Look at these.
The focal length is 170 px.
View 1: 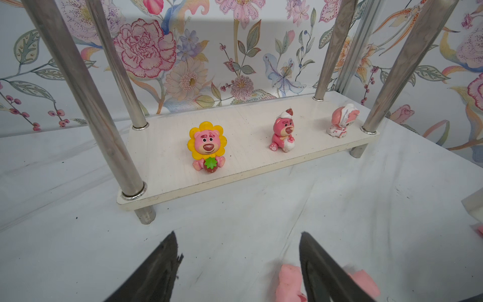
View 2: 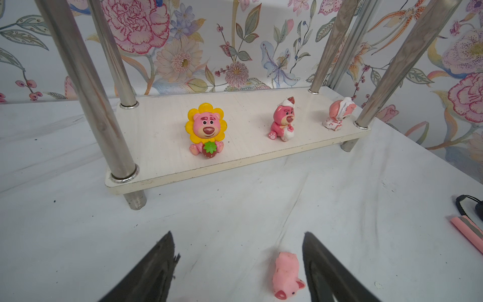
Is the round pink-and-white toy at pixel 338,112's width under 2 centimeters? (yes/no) No
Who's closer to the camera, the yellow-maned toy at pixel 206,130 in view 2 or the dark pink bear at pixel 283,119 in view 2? yellow-maned toy
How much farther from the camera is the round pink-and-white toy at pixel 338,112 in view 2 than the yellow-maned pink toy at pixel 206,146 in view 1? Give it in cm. 8.4
